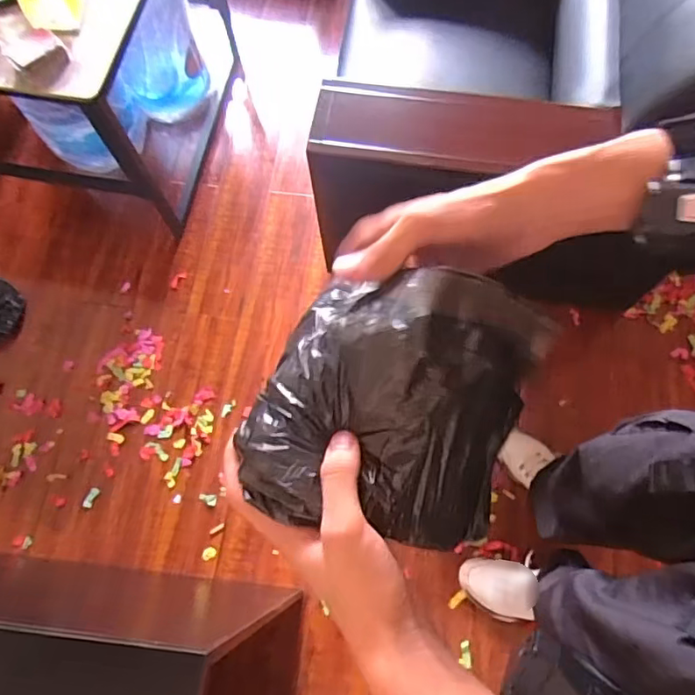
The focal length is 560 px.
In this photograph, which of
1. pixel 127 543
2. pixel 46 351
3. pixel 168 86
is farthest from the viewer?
pixel 168 86

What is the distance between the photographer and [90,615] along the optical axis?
4.049ft

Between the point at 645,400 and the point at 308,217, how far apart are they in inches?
40.78

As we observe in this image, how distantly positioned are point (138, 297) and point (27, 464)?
1.612 feet

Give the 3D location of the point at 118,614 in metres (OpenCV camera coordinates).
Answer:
(-0.493, 0.578, 1.245)

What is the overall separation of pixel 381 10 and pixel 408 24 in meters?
0.118

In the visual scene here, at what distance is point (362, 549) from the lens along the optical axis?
286 millimetres

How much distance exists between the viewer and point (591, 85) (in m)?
1.200

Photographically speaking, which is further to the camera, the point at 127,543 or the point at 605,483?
the point at 127,543

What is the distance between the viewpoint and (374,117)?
1085mm

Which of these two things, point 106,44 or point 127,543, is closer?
point 127,543

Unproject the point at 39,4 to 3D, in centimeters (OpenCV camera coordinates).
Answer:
(-59.0, -66.0, 108.7)

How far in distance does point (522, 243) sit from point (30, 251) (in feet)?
5.430

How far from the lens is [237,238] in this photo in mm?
1598

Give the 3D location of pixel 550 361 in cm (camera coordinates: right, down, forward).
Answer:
(53.5, 3.6, 143.9)

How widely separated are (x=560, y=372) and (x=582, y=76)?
711 millimetres

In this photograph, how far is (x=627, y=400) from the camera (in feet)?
4.674

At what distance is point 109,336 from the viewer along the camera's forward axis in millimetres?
1500

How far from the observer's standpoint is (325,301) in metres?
0.363

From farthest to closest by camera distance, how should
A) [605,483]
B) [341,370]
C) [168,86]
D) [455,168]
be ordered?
[168,86] > [455,168] > [605,483] > [341,370]

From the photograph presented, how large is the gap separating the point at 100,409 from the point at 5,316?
0.389 metres

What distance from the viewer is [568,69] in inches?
47.35
